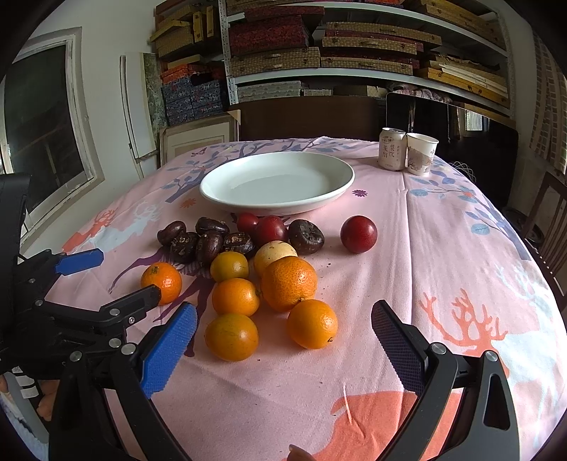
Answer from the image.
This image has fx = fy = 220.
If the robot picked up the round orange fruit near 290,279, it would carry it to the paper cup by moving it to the right in the frame.
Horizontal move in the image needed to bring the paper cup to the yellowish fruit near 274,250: left.
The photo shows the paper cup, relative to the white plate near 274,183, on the right.
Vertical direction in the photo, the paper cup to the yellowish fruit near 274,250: down.
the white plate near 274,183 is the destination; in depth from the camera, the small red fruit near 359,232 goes farther
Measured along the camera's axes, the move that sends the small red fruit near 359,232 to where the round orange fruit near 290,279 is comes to 7.3 centimeters left, 3.7 centimeters down and 5.5 centimeters back.
